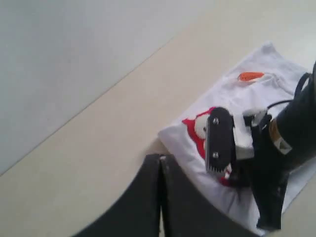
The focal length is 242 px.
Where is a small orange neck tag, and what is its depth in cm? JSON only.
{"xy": [251, 76], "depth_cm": 52.5}
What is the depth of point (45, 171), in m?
0.458
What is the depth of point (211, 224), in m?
0.063
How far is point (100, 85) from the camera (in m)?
0.526
